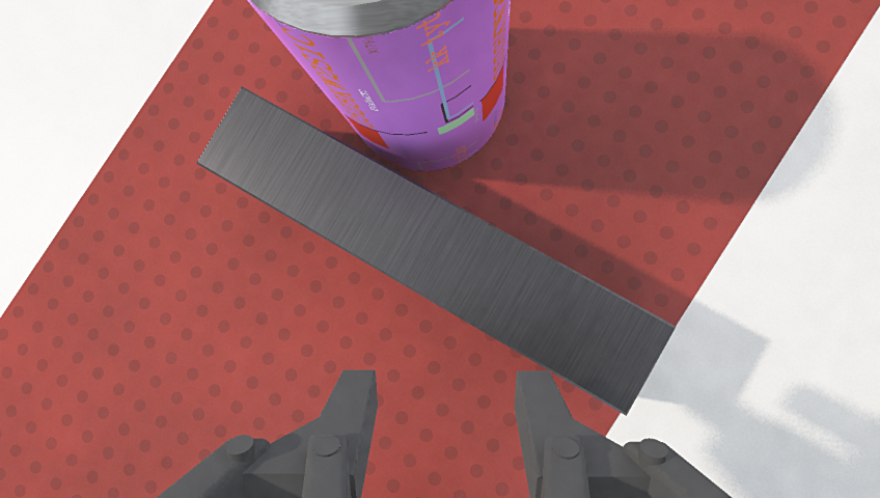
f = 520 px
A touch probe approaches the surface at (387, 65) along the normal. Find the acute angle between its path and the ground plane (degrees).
0
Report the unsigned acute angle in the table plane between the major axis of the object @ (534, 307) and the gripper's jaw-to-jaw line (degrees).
30
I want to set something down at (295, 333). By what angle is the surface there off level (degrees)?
0
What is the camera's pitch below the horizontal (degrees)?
82
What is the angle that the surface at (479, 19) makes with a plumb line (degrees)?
0
